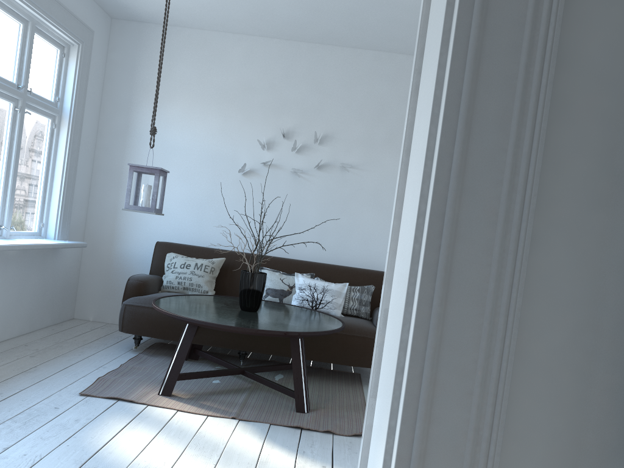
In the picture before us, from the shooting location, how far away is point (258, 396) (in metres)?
3.46

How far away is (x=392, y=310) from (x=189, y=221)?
4.11m

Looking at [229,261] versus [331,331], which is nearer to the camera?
[331,331]

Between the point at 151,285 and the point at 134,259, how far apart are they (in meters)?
0.79

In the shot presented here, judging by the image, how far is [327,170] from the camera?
16.2 ft

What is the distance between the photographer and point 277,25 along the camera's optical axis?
4.64 meters

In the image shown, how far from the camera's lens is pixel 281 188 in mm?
4966

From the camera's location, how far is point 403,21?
4204 mm

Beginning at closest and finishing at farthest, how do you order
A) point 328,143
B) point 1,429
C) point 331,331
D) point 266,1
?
point 1,429 < point 331,331 < point 266,1 < point 328,143

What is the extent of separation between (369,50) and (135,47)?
216 cm

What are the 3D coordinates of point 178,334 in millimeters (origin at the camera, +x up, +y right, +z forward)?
(-672, -991, 4021)

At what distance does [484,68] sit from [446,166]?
0.58ft

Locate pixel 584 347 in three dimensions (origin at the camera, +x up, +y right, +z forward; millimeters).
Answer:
(-186, 489, 970)

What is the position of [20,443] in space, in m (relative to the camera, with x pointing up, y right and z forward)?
(-0.87, -1.27, 2.36)

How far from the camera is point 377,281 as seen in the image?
469cm

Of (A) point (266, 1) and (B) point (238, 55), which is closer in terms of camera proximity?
(A) point (266, 1)

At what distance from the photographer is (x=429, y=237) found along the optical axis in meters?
0.93

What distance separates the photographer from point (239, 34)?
4962 mm

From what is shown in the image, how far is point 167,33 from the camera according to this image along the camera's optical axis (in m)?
4.98

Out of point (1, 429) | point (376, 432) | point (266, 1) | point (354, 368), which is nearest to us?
point (376, 432)

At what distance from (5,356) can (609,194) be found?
3763mm

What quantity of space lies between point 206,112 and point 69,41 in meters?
1.24
